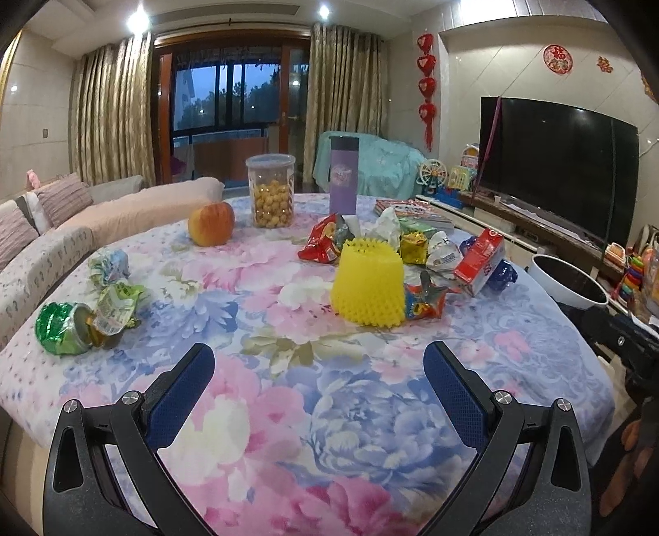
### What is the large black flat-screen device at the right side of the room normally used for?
It is normally used for watching television programmes and videos.

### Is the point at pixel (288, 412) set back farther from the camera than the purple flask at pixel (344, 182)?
No

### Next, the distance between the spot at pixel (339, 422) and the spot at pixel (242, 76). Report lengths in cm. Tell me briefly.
About 422.1 centimetres apart.

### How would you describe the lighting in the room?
Bright artificial ceiling lighting.

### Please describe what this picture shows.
A two-jawed gripper faces a table with a floral cloth in a living room, on which lie fruit, a jar of round snacks, a purple cylindrical container, a yellow spiky object and assorted wrappers.

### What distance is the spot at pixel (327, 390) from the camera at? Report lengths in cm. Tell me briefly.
Around 18.2 centimetres.

